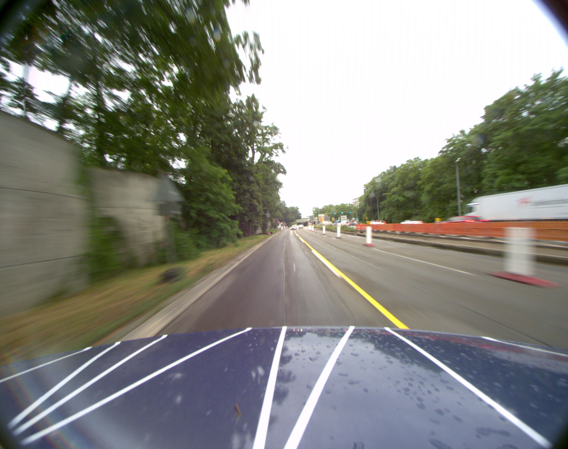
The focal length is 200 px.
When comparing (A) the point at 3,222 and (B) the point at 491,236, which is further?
(B) the point at 491,236

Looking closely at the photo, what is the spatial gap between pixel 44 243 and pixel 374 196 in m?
74.2

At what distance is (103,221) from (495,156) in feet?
121

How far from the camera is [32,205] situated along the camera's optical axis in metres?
4.24

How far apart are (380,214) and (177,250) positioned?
207 feet

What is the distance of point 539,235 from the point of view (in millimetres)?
10400

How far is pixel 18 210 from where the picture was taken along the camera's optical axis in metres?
4.00

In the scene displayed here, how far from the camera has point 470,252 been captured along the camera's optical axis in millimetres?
9664

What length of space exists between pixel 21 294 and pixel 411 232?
25890 mm

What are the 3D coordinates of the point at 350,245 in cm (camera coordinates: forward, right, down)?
(1414, 464, 134)

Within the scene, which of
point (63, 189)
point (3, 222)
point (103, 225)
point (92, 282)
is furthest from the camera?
point (103, 225)

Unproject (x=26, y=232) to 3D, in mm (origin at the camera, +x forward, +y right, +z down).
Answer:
(4110, -5329, 126)

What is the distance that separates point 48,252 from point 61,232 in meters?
0.53

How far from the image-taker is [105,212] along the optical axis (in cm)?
722

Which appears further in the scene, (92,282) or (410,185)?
(410,185)

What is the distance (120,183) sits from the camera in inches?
300

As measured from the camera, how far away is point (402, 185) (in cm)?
4615

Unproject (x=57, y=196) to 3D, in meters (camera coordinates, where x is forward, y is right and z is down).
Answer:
(4.75, -5.42, -0.71)

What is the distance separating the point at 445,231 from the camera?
17.0 metres

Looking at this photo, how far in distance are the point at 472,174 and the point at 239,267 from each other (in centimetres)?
3959

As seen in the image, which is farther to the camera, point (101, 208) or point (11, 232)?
point (101, 208)

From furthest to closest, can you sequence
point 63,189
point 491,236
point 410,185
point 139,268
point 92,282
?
point 410,185, point 491,236, point 139,268, point 92,282, point 63,189

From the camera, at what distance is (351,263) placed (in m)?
8.01
